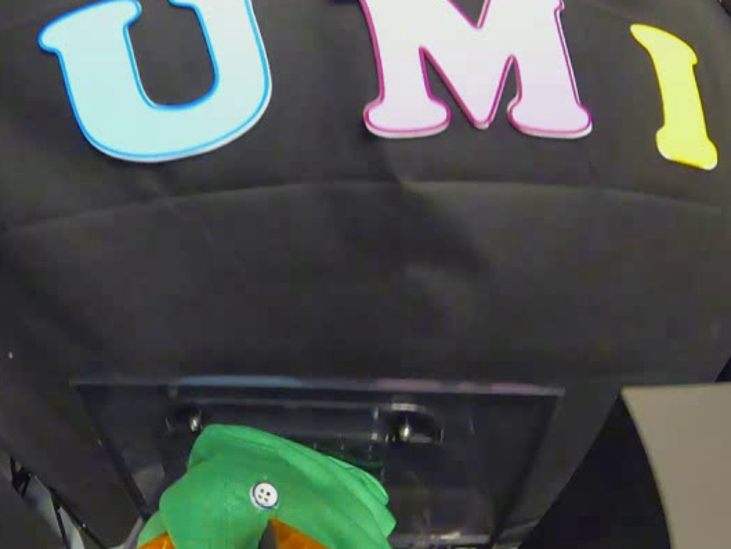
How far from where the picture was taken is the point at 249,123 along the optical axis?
1.815 feet

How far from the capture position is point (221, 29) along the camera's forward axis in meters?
0.49

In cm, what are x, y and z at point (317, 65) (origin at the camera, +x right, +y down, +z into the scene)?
(-4.1, -31.3, 53.4)

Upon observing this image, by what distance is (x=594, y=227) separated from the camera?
67.0cm

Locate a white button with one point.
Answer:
(263,497)

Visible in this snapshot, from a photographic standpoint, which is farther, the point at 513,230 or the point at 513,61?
the point at 513,230

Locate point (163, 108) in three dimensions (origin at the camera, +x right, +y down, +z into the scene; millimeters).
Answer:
(-245, -264, 524)

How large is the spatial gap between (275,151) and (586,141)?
46.8cm

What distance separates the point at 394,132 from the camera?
22.96 inches

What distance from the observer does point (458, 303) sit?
689 millimetres

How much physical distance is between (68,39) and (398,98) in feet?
1.49

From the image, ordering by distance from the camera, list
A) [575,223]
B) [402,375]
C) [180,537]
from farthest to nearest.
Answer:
[402,375]
[575,223]
[180,537]

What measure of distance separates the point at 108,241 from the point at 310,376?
40.0 cm

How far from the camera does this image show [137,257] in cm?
59.9

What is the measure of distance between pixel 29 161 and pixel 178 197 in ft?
0.79

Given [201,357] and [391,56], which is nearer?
[391,56]

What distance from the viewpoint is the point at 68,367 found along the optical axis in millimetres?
657

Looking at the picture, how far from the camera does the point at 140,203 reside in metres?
0.57
